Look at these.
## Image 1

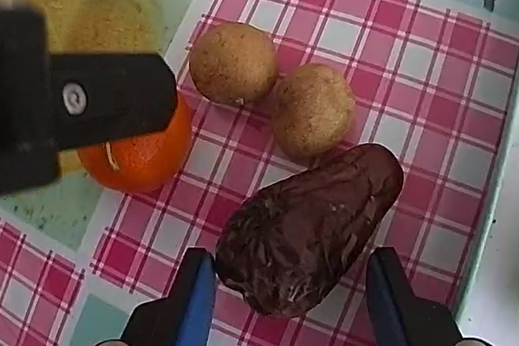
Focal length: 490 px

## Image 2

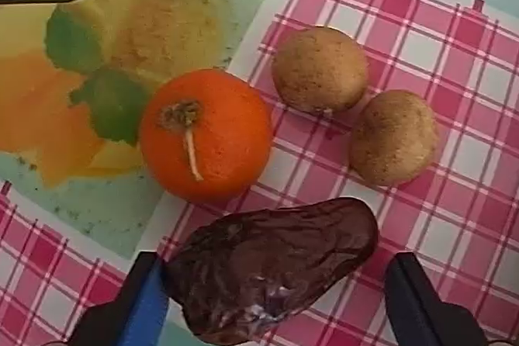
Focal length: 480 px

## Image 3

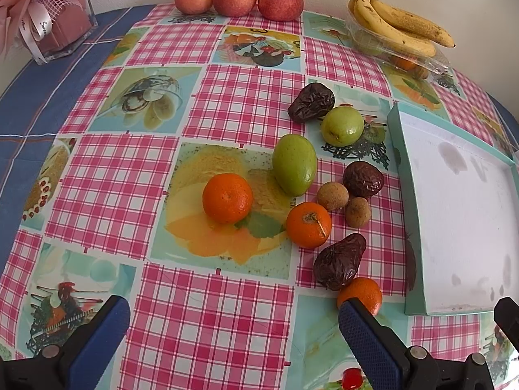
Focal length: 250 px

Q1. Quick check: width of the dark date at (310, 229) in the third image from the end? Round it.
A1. It measures about 3 cm.

